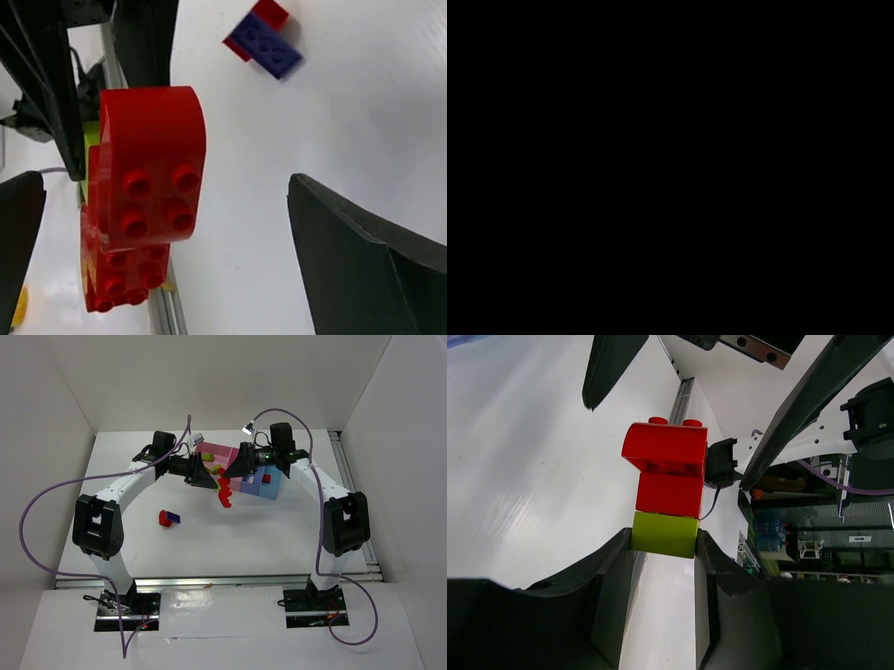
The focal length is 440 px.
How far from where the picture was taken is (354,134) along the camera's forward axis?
14.14 inches

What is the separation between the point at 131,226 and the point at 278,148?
0.916 feet

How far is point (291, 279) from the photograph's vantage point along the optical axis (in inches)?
14.94

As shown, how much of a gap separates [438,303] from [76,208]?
0.629 metres

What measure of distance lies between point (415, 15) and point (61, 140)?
0.942 feet

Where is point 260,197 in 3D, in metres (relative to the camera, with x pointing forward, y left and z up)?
(0.415, -0.033, -0.027)

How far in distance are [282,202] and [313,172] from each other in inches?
1.54

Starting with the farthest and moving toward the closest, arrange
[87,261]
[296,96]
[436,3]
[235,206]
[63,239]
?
[63,239], [235,206], [296,96], [436,3], [87,261]

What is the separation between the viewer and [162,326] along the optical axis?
476mm

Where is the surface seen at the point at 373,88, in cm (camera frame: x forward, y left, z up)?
(35.3, -11.8, 6.3)

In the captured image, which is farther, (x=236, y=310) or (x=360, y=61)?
(x=236, y=310)

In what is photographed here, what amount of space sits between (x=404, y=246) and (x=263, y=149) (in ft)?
1.095

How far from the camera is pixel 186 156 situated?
14.0cm

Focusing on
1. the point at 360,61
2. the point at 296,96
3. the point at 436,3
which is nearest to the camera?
the point at 436,3

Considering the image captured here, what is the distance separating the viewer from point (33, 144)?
31.53 inches

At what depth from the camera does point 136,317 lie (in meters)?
0.504

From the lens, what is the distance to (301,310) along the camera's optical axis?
36.9cm

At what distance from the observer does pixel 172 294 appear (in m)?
0.477

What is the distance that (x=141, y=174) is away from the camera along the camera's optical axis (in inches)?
5.29

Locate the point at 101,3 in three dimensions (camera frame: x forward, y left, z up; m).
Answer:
(0.203, 0.059, 0.080)

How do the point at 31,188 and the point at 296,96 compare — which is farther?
the point at 296,96

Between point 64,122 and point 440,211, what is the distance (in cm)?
25.4

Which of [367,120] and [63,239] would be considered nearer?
[367,120]
